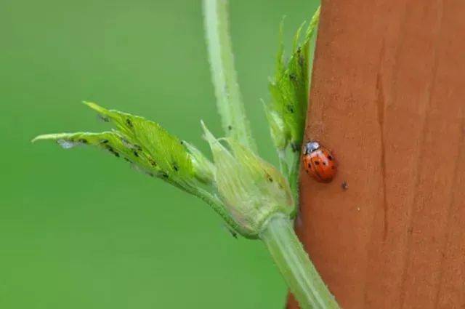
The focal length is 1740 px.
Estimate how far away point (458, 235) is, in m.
0.253
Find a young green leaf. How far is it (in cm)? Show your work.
Pixel: (290, 91)
Edge pixels: (281, 150), (317, 10)
Apparent size = √((317 - 281)² + (150 - 10)²) = 145 px
Real size ≈ 2.2 cm
Distance from the camera = focal length × real size / apparent size = 1740 × 2.2 / 145 = 26.4 cm
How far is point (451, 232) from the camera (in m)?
0.253
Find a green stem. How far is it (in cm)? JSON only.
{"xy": [295, 177], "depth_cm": 27.3}
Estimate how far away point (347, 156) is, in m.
0.261
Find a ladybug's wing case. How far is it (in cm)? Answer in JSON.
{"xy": [324, 166], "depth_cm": 25.8}
